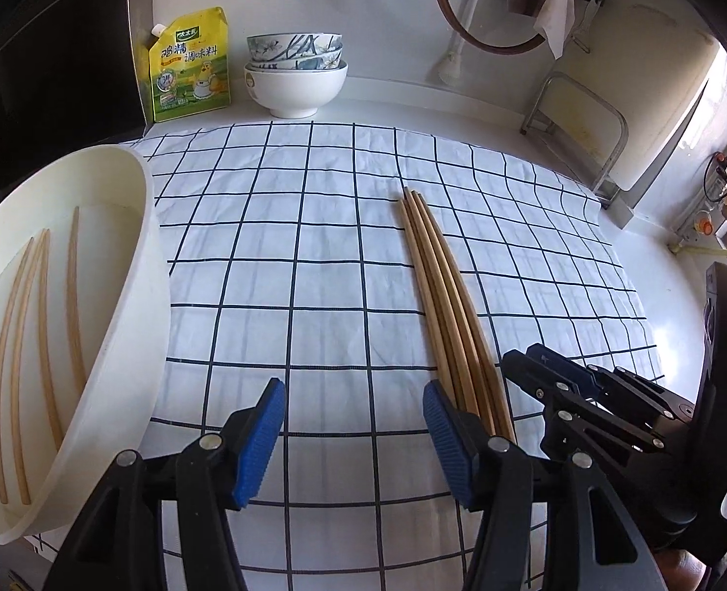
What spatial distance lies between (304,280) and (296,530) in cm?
15.3

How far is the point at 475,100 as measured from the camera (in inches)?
16.92

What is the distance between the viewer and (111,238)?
16.5 cm

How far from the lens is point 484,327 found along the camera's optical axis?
0.663ft

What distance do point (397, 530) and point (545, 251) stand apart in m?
0.28

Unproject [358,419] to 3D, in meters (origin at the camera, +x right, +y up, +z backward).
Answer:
(-0.002, -0.067, -0.154)

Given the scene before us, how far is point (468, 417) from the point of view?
0.09 m

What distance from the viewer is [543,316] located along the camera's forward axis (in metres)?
0.22

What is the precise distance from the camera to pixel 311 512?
0.396 ft

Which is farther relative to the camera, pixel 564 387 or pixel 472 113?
pixel 472 113

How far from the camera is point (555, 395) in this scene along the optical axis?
11.9 cm

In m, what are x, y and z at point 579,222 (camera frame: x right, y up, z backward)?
(0.294, 0.102, -0.323)

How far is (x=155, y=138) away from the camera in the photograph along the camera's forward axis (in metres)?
0.27

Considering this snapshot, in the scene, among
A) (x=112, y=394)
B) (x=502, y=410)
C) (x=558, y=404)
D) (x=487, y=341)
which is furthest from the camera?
(x=487, y=341)

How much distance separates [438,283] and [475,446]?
0.14m

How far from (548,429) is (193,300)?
214 mm

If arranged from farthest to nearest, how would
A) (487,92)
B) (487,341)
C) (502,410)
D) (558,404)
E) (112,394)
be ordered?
(487,92) > (487,341) > (502,410) > (558,404) > (112,394)

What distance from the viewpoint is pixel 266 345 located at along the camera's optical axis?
0.556 ft

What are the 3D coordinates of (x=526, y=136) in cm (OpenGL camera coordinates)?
(32.7, 32.2, -47.8)

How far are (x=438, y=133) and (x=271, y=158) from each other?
251mm

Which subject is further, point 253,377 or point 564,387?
point 253,377

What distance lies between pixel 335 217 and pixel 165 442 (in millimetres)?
203

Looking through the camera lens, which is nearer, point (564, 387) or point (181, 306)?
point (564, 387)
